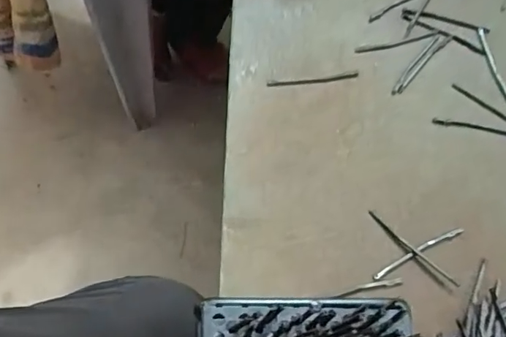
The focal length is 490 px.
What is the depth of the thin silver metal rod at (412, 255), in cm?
43.3
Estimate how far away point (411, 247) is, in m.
0.433
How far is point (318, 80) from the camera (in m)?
0.500
